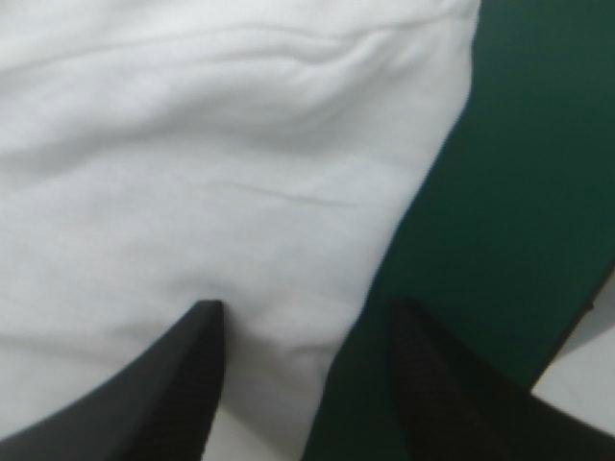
Who is nearer to the camera, the spot at pixel [602, 402] or the spot at pixel [322, 250]?
spot at pixel [322, 250]
Along the viewing direction, how far away is the spot at pixel [491, 106]? Report lengths in centimetres.
11.0
Could you figure out which of the spot at pixel [161, 103] and the spot at pixel [323, 393] is farther away?
spot at pixel [323, 393]
Range to the spot at pixel [233, 201]? Report lengths in centimetres.
11.5
distance from camera to the spot at pixel [272, 376]? Report lengths in centimetres.
12.4
